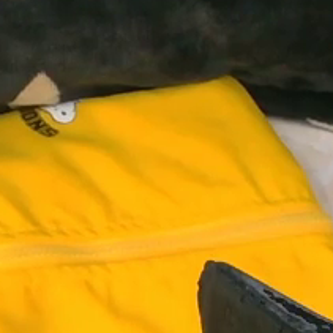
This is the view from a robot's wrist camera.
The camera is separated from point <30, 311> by 33.3 centimeters.
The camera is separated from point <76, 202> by 38.0 centimeters.
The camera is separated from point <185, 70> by 42.2 centimeters.
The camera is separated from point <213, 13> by 38.3 centimeters.
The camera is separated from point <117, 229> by 37.6 centimeters.
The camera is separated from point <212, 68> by 42.9 centimeters.
